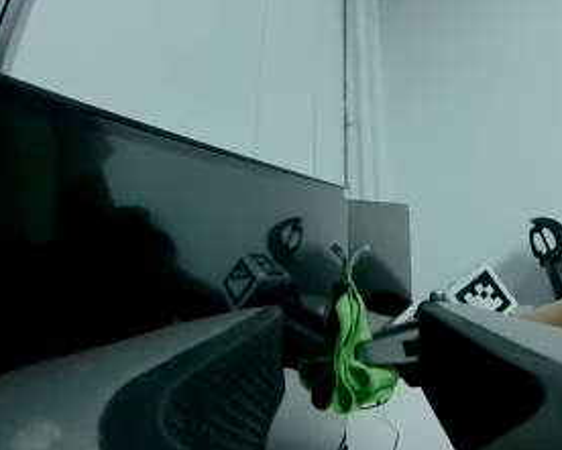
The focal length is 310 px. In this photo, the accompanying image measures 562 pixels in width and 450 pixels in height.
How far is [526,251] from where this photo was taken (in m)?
1.153

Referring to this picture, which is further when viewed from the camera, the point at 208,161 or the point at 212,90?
the point at 212,90

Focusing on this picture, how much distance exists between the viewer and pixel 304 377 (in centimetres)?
26.5

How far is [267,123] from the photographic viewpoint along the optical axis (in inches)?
31.39

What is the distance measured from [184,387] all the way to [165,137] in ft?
0.321

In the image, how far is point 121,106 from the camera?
46.9cm

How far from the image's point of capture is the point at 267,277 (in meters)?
0.206

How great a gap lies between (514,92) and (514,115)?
0.115 meters

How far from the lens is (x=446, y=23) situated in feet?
4.000

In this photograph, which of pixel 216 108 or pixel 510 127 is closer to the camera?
pixel 216 108

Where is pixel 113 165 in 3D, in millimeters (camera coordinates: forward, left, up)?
(106, 61, 19)

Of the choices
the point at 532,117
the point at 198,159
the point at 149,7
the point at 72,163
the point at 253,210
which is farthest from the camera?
the point at 532,117

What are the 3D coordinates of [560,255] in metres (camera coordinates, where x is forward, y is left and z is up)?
(0.860, -1.002, -0.167)

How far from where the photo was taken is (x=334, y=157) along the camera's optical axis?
3.789 ft

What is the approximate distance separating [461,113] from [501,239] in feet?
2.118

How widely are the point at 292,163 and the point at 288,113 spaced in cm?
15.4

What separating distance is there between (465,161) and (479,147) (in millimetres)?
99

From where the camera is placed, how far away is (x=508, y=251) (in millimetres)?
1200

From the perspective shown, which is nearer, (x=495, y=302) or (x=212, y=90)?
(x=495, y=302)

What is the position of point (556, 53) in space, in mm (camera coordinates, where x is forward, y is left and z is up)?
(944, -1308, 774)

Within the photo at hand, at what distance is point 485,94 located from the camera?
1167 mm

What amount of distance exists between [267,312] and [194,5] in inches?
27.08

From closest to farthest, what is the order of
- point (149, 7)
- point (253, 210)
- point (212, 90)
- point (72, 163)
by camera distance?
point (72, 163) → point (253, 210) → point (149, 7) → point (212, 90)
